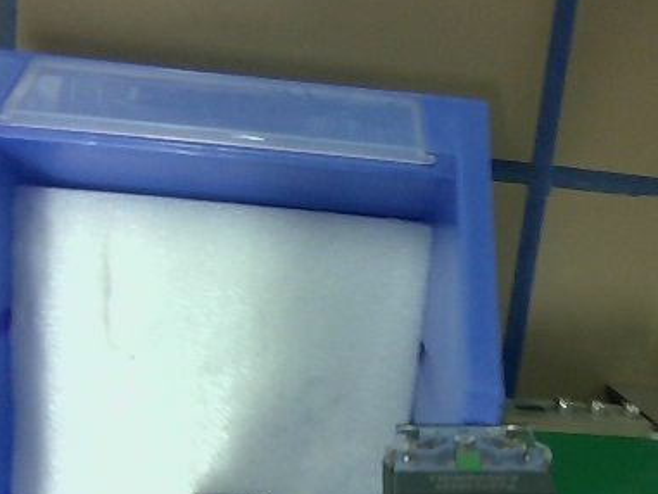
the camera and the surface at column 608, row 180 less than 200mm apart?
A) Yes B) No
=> B) No
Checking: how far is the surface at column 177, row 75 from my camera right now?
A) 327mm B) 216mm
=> A) 327mm
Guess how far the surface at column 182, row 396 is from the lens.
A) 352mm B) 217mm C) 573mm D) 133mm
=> A) 352mm
